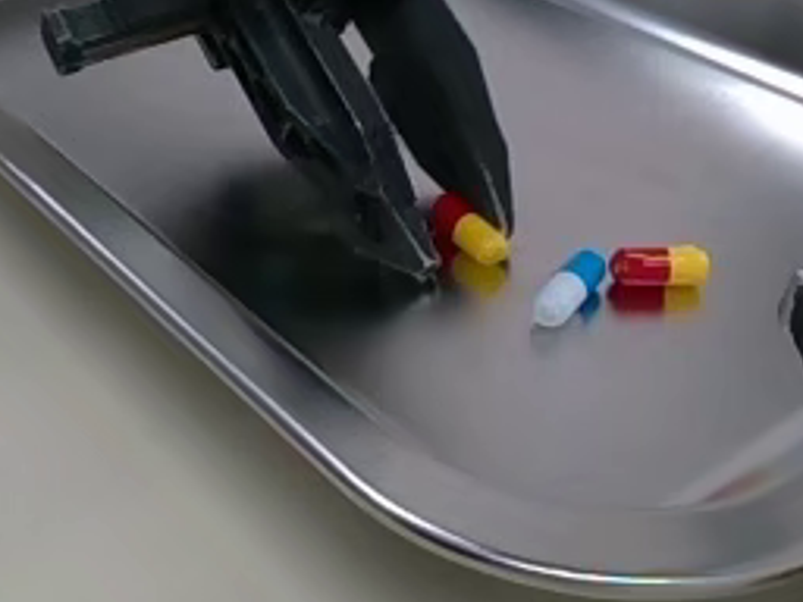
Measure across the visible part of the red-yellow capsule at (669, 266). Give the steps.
Actual span ≈ 2.0 cm
Endpoints: (613, 266), (710, 266)
Span in pixels = 710 - 613 = 97 px
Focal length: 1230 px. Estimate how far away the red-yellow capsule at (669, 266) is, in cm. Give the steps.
Distance = focal length · actual span / span in pixels = 1230 · 2.0 / 97 = 25.4 cm
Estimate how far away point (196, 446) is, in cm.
21.5
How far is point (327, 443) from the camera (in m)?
0.169
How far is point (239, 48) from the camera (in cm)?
25.1
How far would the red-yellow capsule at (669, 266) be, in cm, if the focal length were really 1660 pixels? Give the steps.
Distance = focal length · actual span / span in pixels = 1660 · 2.0 / 97 = 34.2 cm
